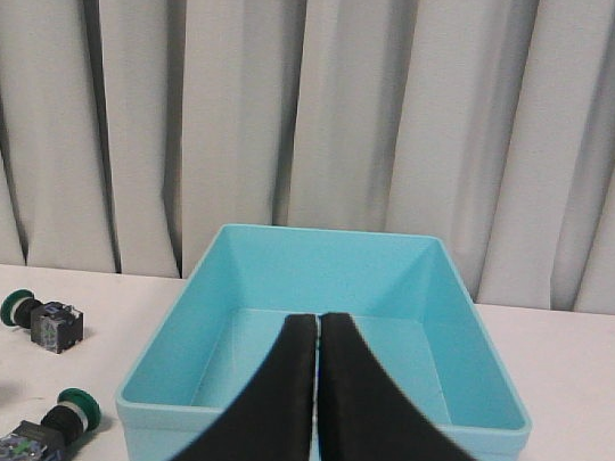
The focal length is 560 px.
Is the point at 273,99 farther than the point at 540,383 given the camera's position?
Yes

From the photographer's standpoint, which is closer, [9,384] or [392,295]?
[9,384]

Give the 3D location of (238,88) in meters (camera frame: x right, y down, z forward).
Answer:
(-0.071, -0.147, 0.576)

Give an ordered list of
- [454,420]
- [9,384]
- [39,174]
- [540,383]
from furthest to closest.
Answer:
1. [39,174]
2. [540,383]
3. [9,384]
4. [454,420]

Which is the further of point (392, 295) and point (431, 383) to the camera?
point (392, 295)

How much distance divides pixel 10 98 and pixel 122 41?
5.97 inches

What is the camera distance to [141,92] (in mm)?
601

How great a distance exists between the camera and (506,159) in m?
0.602

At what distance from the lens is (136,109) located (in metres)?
0.607

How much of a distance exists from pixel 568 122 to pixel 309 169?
269 millimetres

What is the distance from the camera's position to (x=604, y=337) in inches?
24.73

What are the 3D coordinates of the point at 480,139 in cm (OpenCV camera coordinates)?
(18.4, -9.7, 59.6)

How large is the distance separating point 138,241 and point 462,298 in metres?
0.399

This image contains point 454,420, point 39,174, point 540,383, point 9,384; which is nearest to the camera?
point 454,420

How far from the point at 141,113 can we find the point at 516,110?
0.400 m

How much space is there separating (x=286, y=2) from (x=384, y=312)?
1.124 feet

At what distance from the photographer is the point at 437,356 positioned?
531 millimetres

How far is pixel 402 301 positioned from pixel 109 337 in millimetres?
308

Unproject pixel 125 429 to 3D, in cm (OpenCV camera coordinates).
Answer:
(-10.3, 11.3, 32.6)

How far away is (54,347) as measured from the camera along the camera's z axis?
0.537m

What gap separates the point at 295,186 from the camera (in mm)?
630

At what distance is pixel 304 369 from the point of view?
8.9cm

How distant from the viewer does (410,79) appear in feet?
1.862
